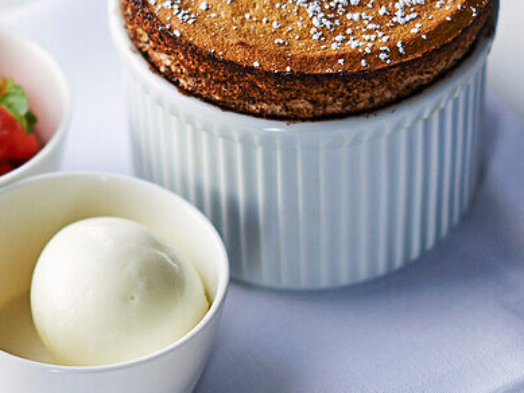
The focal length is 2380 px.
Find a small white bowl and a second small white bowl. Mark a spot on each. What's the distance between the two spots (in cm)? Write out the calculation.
Small white bowl: pixel (314, 171), depth ≈ 57.6 cm
Second small white bowl: pixel (7, 277), depth ≈ 58.5 cm
Difference in the image plane ≈ 7.9 cm
Depth difference = 58.5 - 57.6 = 0.9 cm
Straight-line distance = √(difference in the image plane² + depth difference²) = √(7.9² + 0.9²) = 8.0 cm
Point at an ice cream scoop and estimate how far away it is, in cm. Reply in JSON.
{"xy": [112, 292], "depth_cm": 55.0}
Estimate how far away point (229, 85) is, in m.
0.566
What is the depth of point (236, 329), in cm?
58.7
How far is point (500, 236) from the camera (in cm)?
60.5
